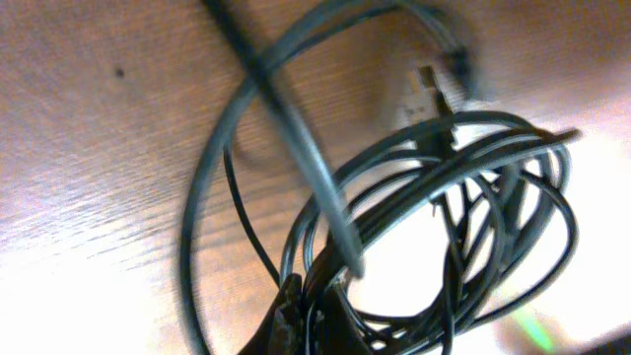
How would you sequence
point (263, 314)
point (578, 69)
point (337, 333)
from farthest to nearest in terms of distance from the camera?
point (263, 314) → point (578, 69) → point (337, 333)

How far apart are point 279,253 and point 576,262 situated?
0.705 feet

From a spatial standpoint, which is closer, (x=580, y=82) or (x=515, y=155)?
(x=515, y=155)

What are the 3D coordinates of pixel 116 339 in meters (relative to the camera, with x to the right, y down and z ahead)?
(-0.105, 0.085, 0.166)

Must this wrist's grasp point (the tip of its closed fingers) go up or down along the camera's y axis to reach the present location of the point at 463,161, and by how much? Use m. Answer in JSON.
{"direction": "up", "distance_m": 0.039}

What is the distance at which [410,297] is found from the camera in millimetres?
203

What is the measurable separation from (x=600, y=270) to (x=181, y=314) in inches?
11.55

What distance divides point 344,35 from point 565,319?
30.5 centimetres

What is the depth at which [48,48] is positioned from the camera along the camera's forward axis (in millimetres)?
97

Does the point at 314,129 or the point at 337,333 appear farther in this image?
the point at 314,129

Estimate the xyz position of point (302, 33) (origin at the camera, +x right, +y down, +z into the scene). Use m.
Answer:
(-0.005, -0.050, 0.110)

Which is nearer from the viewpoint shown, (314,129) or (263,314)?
(314,129)

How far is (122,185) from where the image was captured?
0.407 ft

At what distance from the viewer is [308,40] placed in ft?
0.366

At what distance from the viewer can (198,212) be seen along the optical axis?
0.138m

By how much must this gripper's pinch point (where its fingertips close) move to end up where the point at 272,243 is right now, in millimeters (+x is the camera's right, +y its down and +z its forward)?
(-20, -2, 60)

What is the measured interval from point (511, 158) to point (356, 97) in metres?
0.059

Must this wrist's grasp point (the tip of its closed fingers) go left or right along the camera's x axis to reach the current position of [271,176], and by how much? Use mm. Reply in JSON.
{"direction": "left", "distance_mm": 18}

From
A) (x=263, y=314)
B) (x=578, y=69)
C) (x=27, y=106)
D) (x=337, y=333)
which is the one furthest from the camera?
(x=263, y=314)

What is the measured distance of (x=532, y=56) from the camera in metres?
0.133

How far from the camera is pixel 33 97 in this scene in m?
0.102

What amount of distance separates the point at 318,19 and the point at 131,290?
0.146 metres

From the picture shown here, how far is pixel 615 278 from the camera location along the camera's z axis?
0.815ft

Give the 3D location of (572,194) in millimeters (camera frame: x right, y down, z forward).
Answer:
(149, 10, 185)

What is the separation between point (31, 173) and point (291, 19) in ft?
0.354

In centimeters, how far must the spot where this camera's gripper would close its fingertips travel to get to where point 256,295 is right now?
8.7

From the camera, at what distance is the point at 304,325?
0.217 ft
